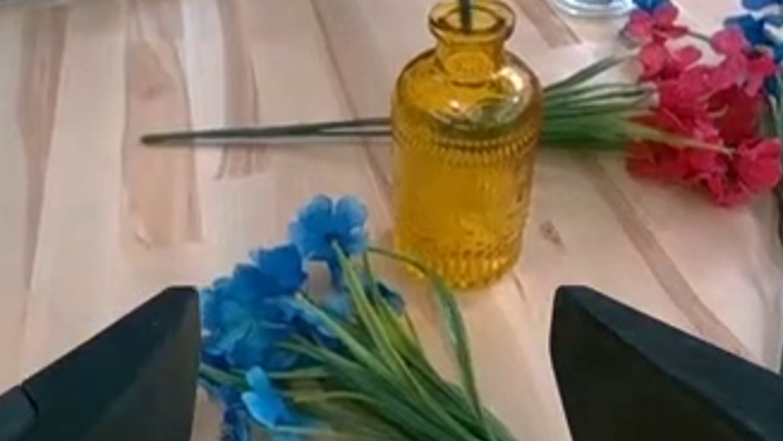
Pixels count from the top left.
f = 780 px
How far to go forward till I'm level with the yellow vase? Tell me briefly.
Close to 0.210m.
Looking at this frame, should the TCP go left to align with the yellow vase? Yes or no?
No.
